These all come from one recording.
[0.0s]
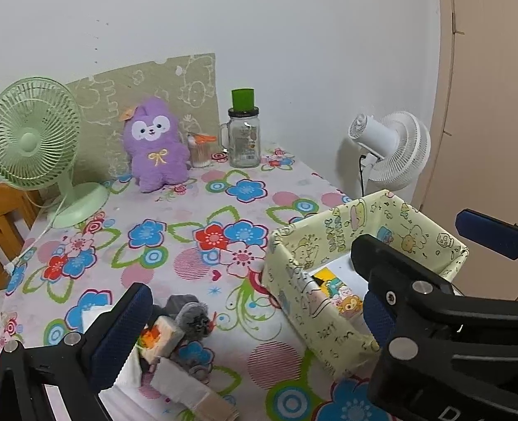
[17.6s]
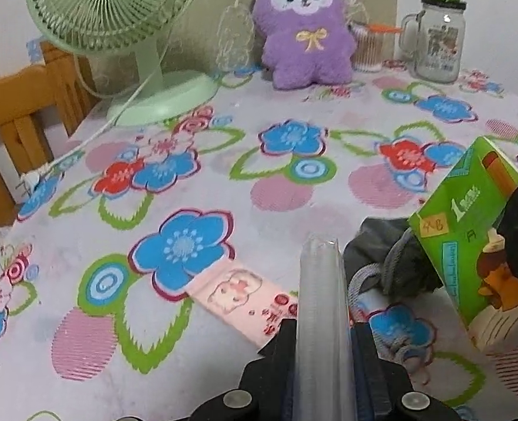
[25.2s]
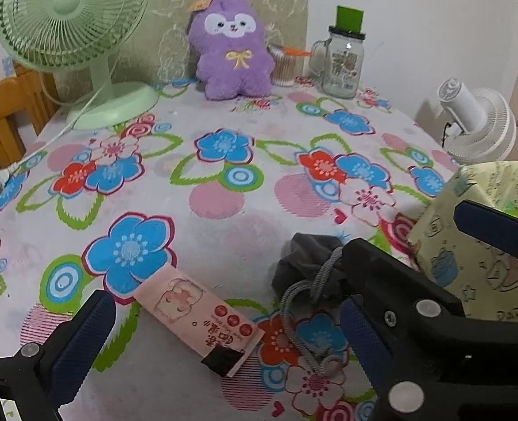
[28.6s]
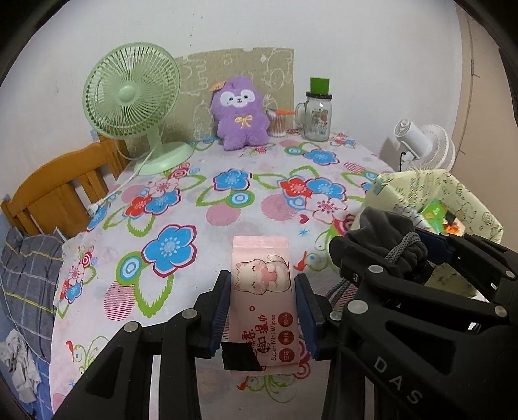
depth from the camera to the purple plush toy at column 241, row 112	17in.
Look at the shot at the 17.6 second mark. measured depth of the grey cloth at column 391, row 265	8in.
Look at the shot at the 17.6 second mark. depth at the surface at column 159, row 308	9in.
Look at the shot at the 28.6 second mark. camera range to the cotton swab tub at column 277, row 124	20in.
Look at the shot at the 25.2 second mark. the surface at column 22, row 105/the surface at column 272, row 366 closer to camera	The surface at column 272, row 366.
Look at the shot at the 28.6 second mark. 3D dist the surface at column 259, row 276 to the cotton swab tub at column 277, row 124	20in.
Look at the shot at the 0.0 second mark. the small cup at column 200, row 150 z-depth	23in.
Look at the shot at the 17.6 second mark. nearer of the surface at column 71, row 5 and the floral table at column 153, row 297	The floral table at column 153, row 297.
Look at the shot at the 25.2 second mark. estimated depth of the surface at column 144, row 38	17in.
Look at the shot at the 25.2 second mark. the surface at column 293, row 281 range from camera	7in.
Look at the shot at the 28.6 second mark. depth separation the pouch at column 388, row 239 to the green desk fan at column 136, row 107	7in.
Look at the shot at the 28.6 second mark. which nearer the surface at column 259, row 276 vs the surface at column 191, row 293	The surface at column 259, row 276.
